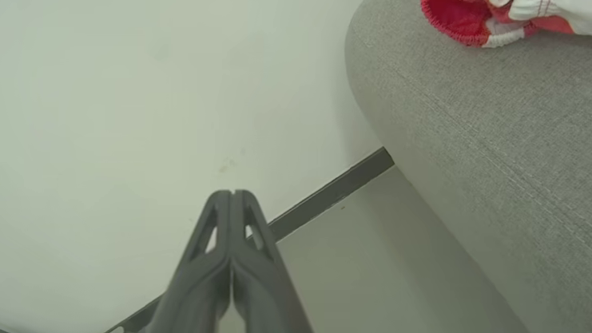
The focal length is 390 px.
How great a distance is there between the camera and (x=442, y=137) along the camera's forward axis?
0.308 metres

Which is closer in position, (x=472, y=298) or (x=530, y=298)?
(x=530, y=298)

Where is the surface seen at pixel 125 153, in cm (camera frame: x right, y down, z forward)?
(-28.0, -2.3, 61.9)

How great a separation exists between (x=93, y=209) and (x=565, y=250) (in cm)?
67.7

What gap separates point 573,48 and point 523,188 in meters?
0.085

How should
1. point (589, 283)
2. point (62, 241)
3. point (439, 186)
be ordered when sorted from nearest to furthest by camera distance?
point (589, 283)
point (439, 186)
point (62, 241)

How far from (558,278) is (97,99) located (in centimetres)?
57.3

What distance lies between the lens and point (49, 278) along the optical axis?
0.742m

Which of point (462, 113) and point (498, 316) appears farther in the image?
point (498, 316)

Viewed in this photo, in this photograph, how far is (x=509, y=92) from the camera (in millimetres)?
264

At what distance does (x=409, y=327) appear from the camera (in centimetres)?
55.7

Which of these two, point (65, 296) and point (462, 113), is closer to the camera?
point (462, 113)

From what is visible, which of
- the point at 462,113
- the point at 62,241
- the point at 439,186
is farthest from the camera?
the point at 62,241

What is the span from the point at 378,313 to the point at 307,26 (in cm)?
43.2

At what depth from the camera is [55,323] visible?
2.711 ft

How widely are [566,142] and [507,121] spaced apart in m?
0.038

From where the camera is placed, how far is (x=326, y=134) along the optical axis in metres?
0.681

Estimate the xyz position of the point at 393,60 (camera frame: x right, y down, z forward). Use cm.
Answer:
(8.7, -9.6, 37.3)

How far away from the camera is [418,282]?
0.591 m

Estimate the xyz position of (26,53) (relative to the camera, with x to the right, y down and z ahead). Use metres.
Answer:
(-0.365, -0.156, 0.498)

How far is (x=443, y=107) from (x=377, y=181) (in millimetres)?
447

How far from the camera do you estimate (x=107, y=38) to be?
0.514m

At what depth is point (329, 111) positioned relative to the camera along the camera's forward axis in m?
0.655
